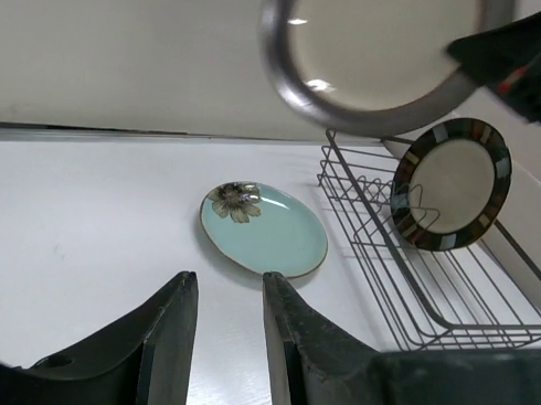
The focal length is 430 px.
<question>If the hand sits mid-frame, which side of it, right or left, has more room to spare because of the rack seen at 448,299?
(A) left
(B) right</question>
<answer>A</answer>
<question>Suppose you set the pale teal plate seen at 260,225 and the flower seen at 233,198 one over the other. Which one could fully conceal the other beneath it, the flower seen at 233,198 or the pale teal plate seen at 260,225?
(A) the flower
(B) the pale teal plate</question>
<answer>B</answer>
<question>If someone wrote a minus sign in front of their answer for the length of the pale teal plate seen at 260,225 minus the length of the flower seen at 233,198, did they err?
(A) yes
(B) no</question>
<answer>A</answer>
